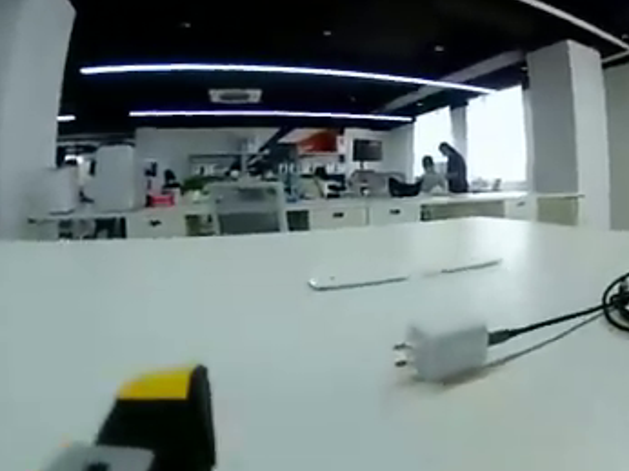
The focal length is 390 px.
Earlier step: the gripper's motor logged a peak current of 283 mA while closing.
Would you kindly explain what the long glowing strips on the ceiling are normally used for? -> They are normally used to light up the room.
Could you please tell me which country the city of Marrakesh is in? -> Marrakesh is in Morocco.
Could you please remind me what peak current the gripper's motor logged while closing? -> The gripper's motor logged a peak current of 283 mA.
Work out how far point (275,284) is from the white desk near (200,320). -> 15.9 cm.
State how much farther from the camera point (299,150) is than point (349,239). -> 504.9 cm.
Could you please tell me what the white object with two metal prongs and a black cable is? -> It is a power adapter with a cable plugged into it.
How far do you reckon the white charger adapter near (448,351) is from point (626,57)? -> 593.9 cm.
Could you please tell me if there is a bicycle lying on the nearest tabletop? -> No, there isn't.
